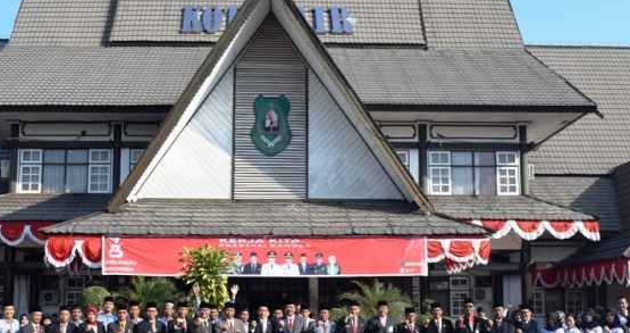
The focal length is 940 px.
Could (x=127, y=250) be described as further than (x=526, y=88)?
No

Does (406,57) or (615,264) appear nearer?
(615,264)

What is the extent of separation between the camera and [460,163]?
2369cm

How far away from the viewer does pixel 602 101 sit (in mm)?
28309

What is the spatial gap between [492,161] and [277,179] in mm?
6079

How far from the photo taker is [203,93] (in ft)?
66.9

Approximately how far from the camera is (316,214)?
1998 centimetres

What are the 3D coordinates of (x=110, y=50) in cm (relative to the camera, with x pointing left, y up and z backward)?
(552, 313, -2553)

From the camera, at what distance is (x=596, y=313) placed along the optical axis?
15.7 metres

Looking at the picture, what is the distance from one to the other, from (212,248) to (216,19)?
9958 mm

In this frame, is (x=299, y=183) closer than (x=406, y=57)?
Yes

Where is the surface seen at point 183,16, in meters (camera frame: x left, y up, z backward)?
(3.66, 4.17, -26.28)

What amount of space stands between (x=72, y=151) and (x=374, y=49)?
28.1ft

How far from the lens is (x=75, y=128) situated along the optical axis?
23.4m

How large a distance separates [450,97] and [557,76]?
3.45 metres

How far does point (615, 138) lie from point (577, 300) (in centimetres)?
500

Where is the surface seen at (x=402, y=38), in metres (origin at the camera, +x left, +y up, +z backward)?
(-2.42, 3.55, -26.04)

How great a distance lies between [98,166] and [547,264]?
11854 mm

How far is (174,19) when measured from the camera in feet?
86.1

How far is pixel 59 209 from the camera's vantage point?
2201cm

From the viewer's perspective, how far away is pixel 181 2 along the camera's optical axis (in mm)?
26700
